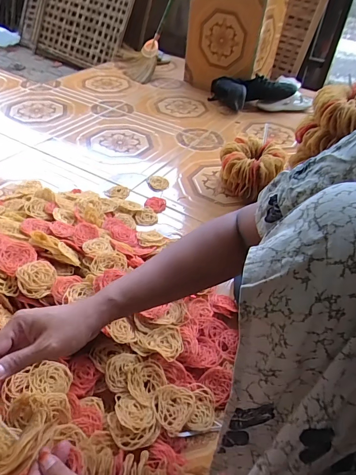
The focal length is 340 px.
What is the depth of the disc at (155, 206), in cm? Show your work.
Endpoints: (147, 199), (165, 209)
Actual size ≈ 5.4 cm
Apparent size = √((165 - 147)² + (209 - 199)²) = 21 px
Distance = focal length · actual size / apparent size = 340 · 5.4 / 21 = 87.4 cm
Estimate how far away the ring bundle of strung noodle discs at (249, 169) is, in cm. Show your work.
Endpoints: (220, 158), (287, 158)
Actual size ≈ 18.4 cm
Apparent size = 287 - 220 = 67 px
Distance = focal length · actual size / apparent size = 340 · 18.4 / 67 = 93.4 cm
